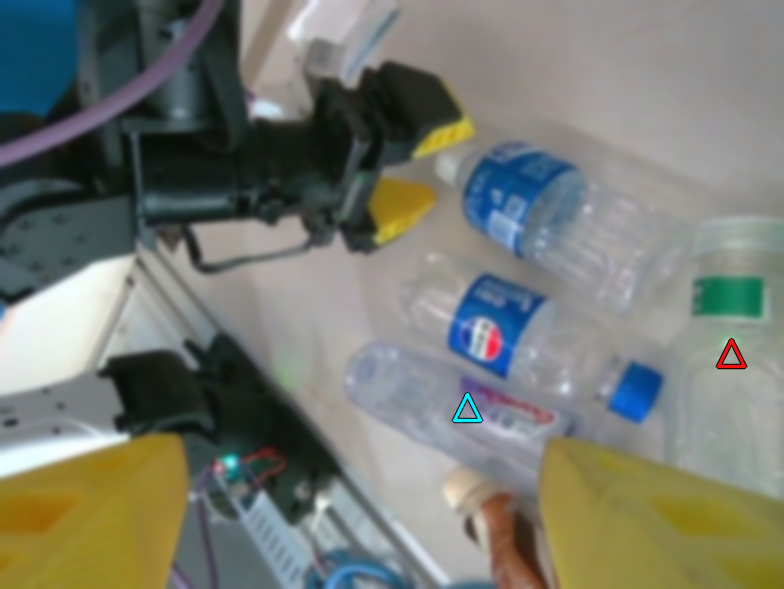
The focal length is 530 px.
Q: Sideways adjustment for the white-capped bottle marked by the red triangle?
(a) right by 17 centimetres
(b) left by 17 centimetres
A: (a) right by 17 centimetres
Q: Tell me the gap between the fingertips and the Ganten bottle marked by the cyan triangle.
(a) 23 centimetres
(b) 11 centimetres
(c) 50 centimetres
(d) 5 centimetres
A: (a) 23 centimetres
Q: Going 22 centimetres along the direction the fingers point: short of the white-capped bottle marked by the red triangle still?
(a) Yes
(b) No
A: (b) No
